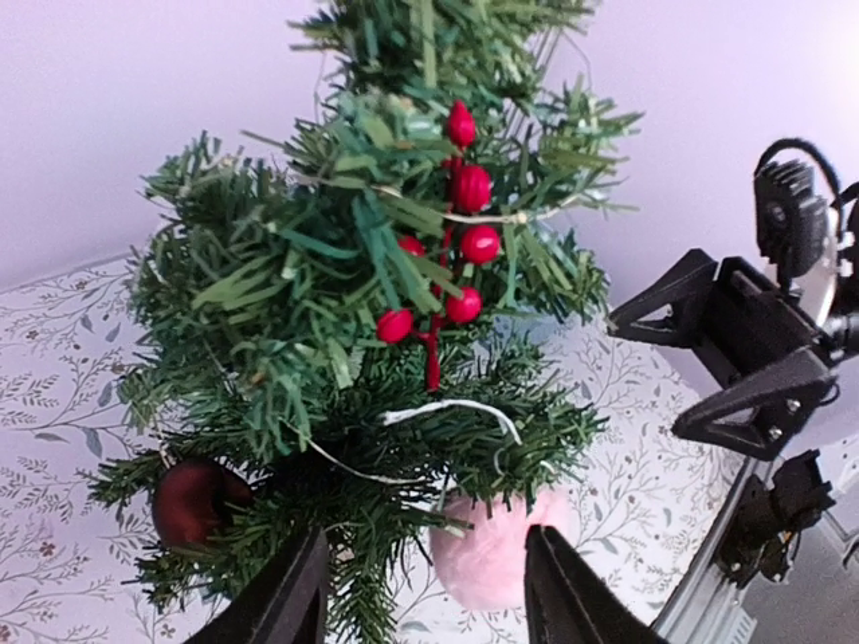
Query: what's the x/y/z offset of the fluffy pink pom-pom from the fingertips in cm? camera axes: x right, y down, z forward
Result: [1.8, 3.5, 4.9]
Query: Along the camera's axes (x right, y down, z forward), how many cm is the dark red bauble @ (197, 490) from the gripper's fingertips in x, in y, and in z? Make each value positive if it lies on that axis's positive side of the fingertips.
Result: [-9.3, 1.9, 6.8]
